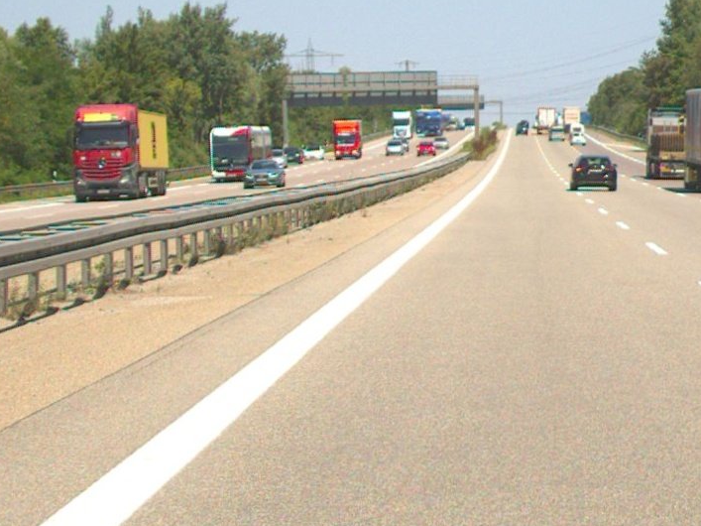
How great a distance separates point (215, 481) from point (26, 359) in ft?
30.4

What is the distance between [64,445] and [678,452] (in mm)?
3110

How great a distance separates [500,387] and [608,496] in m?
6.38

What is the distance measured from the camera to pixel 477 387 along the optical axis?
2130 cm

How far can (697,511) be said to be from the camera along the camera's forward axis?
14.4 meters

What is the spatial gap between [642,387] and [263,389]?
2.40 m

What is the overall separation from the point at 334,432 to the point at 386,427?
0.30 meters

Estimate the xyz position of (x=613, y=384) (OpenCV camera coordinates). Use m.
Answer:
(1.69, 0.78, 21.87)

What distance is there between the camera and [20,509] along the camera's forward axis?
14.5 metres

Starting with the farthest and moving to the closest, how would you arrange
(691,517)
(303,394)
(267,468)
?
(303,394) → (267,468) → (691,517)

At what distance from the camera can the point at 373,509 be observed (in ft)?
47.4

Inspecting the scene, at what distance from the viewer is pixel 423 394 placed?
69.1 ft

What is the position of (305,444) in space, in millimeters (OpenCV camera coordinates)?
(-228, 923, 17528)

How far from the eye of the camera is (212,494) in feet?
49.3

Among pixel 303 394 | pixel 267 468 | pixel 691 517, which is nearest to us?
pixel 691 517

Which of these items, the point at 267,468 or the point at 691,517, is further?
the point at 267,468

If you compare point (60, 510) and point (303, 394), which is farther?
point (303, 394)

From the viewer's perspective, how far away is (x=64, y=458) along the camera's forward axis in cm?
1666

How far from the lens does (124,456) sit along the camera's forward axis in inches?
664

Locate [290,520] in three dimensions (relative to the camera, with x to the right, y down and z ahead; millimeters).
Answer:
(-245, 1042, 13927)

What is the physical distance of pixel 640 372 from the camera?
23.1 metres

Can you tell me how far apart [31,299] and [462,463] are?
48.5 ft

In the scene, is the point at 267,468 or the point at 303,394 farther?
the point at 303,394
